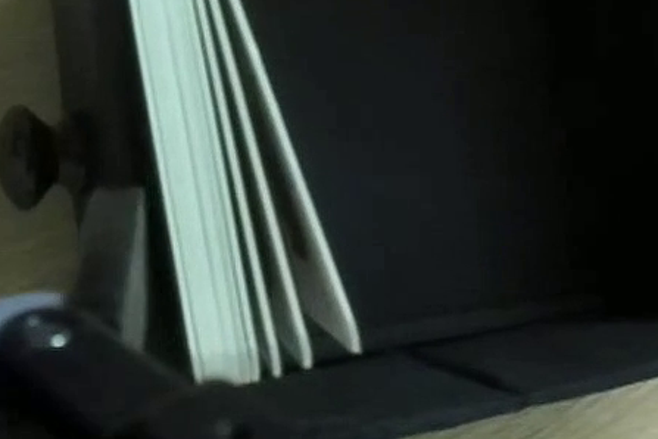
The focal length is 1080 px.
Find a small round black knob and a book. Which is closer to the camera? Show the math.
Small round black knob: at (24, 134), depth ≈ 23.3 cm
Book: at (180, 6), depth ≈ 18.0 cm
Depths: 18.0 < 23.3
Answer: book
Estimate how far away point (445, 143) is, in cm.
30.3
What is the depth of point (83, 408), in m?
0.101
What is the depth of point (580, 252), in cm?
31.0
